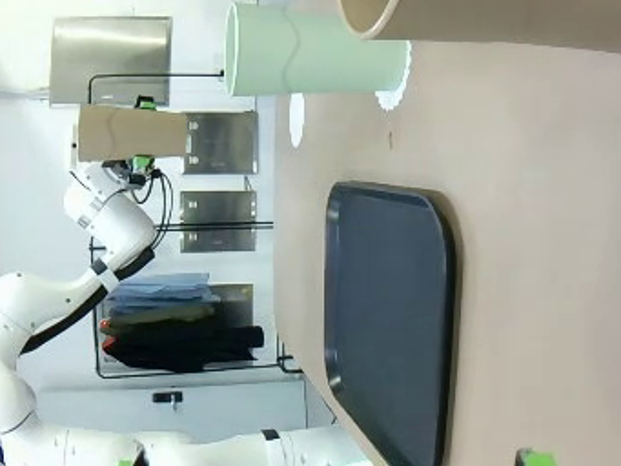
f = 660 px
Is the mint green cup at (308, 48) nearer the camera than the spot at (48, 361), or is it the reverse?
the mint green cup at (308, 48)
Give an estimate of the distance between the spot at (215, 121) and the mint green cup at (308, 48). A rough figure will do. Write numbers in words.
three hundred eighty-four centimetres
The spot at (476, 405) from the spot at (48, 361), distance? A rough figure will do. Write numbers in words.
four hundred twenty-one centimetres
